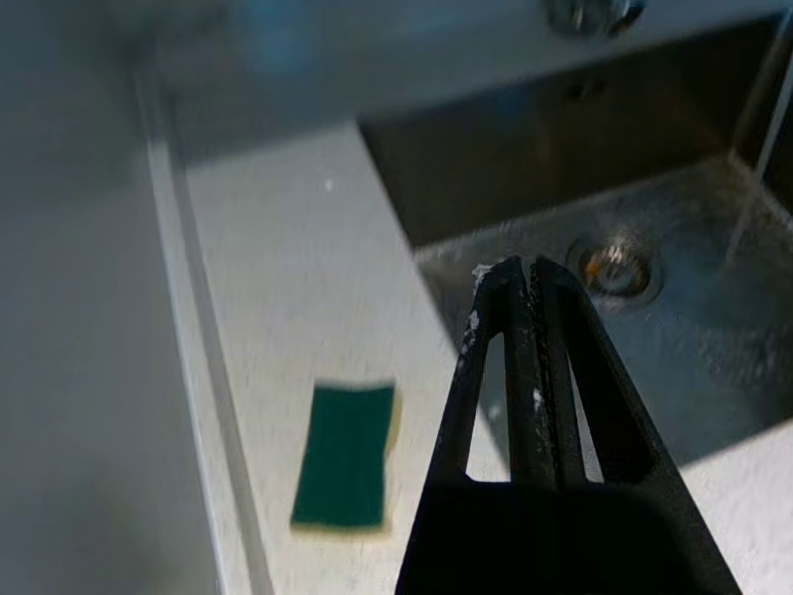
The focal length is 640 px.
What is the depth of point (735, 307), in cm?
72.5
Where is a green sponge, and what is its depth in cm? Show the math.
Pixel: (344, 455)
Edges: (336, 532), (348, 386)
Apparent span = sqrt((348 - 336)^2 + (532 - 386)^2) = 146 px
True span: about 10.3 cm
Depth = focal length * true span / apparent span = 640 * 10.3 / 146 = 45.2 cm
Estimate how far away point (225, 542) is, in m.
0.379
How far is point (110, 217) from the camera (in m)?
0.422
